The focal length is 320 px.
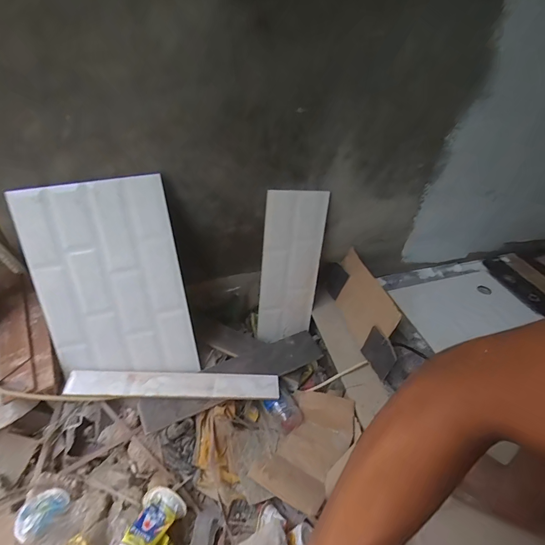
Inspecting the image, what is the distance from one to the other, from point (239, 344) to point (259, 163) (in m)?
0.396

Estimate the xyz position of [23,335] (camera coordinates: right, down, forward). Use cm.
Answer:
(-48.4, 12.2, 62.5)

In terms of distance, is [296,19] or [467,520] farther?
[467,520]

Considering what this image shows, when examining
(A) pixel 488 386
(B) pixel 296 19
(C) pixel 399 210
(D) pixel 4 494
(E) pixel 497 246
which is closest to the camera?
(A) pixel 488 386

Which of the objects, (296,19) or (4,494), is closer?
(296,19)

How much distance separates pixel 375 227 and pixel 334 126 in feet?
0.902

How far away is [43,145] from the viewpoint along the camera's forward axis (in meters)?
0.497

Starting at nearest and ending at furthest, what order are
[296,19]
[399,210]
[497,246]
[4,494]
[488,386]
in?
[488,386], [296,19], [4,494], [399,210], [497,246]

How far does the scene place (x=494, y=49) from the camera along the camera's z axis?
1.681ft

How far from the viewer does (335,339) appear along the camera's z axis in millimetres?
755

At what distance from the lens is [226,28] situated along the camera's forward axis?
45.2 centimetres

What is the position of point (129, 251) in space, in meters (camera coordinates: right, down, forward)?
(-0.258, -0.038, 0.582)

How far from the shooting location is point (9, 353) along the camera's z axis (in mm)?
592

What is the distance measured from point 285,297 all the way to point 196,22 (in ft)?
1.792

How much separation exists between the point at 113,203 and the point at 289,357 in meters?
0.472

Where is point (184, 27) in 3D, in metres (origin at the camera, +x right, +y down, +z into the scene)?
(-0.122, -0.340, 0.445)

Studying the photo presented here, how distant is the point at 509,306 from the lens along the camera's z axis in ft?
2.684

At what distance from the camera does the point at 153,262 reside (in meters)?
0.591

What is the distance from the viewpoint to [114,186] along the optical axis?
1.804ft

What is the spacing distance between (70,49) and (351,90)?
424 mm

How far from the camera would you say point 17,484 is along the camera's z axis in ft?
1.800

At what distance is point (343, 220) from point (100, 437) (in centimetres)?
66.1

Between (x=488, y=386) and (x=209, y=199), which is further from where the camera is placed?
(x=209, y=199)
